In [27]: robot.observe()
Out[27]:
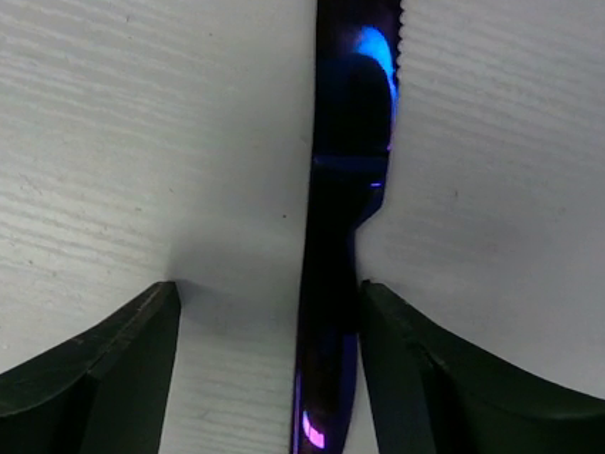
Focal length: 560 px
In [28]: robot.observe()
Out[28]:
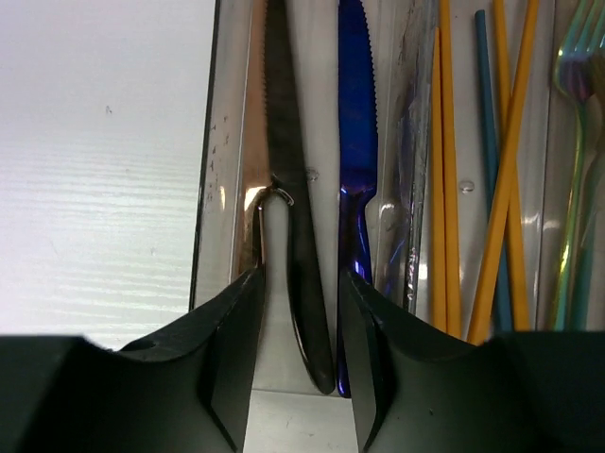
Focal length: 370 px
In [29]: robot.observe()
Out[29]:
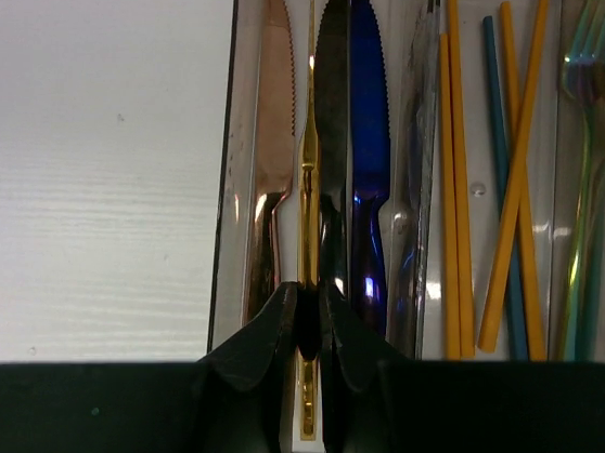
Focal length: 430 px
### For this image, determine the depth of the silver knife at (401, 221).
8.6 in

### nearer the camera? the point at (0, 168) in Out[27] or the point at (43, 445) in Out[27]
the point at (43, 445) in Out[27]

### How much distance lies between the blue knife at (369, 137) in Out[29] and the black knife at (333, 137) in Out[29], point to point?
0.7 in

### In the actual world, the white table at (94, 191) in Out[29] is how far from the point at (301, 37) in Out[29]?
5.4 in

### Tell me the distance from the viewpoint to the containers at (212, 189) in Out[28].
7.6 in

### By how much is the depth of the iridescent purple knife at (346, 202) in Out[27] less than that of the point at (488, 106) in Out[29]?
3.2 in

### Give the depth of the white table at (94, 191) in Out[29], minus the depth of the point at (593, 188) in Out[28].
1.7 in

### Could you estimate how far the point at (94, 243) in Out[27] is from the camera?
5.6 in

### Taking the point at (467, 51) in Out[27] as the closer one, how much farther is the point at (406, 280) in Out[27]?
0.8 in

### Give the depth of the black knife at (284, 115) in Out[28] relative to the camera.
7.5 in

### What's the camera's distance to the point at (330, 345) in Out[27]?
6.1 in

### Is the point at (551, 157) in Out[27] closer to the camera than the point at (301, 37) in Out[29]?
yes

